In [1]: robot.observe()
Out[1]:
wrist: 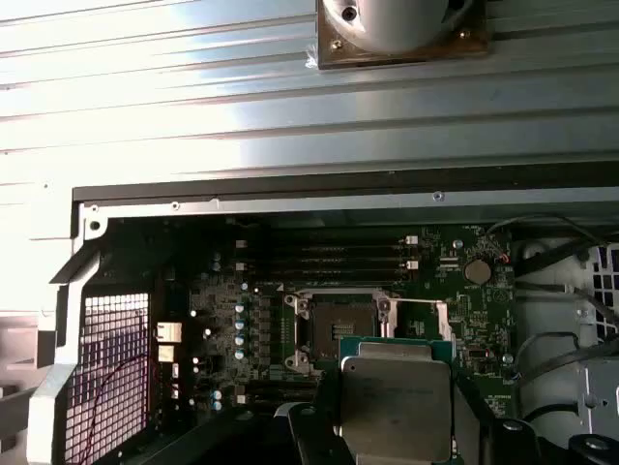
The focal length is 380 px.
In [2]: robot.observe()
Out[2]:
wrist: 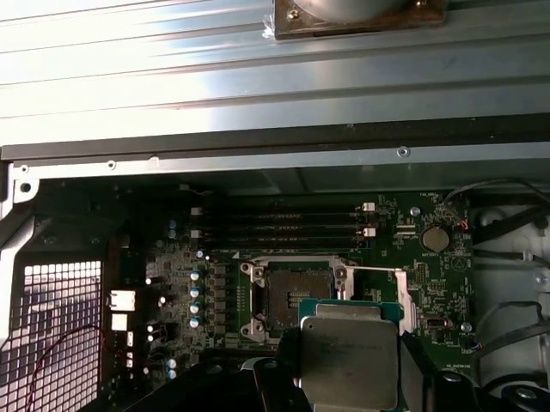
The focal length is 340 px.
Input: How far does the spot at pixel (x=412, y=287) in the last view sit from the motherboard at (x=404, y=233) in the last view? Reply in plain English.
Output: Best guess: 4.6 centimeters.
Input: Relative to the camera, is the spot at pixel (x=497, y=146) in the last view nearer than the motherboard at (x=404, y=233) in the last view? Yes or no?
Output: Yes.
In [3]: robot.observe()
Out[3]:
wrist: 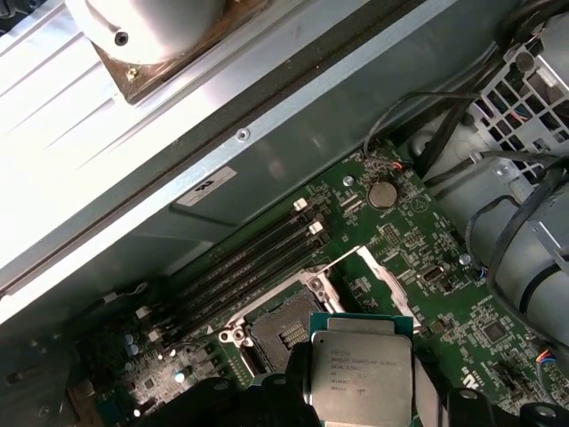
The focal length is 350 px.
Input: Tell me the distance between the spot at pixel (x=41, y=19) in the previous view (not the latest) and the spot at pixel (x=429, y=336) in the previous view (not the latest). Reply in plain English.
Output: That's roughly 52.5 centimeters.
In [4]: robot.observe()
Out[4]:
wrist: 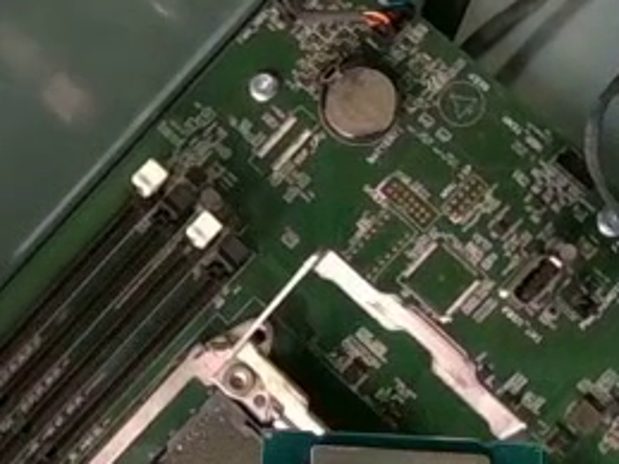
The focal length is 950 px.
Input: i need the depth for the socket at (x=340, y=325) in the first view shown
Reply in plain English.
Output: About 33.1 centimeters from the camera.
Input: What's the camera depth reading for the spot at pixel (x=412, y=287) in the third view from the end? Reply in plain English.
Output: Somewhere near 27.9 centimeters.
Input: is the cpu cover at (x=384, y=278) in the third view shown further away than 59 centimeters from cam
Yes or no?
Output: No.
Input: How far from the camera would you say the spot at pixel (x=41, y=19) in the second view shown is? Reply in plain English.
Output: Estimated at 39.2 centimeters.
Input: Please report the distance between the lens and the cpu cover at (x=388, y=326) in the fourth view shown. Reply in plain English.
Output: The camera is 26.3 centimeters from the cpu cover at (x=388, y=326) in the fourth view shown.
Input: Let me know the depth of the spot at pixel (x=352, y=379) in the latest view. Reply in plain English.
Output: It's 26.4 centimeters away.
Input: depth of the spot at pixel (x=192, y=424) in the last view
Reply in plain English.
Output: I'd estimate 26.3 centimeters.
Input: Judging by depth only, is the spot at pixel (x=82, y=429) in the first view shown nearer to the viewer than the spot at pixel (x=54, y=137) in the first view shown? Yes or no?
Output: Yes.
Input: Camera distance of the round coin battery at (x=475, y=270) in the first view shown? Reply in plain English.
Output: I'd say 31.4 centimeters.
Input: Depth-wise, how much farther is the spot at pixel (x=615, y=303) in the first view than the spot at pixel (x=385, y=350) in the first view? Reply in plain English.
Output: Just about 12.8 centimeters.
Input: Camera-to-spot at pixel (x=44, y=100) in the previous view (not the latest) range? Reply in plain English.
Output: 34.3 centimeters.
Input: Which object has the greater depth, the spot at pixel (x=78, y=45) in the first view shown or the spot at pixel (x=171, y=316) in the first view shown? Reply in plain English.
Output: The spot at pixel (x=78, y=45) in the first view shown is more distant.
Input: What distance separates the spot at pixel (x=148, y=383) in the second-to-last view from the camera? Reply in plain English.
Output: That's 27.8 centimeters.
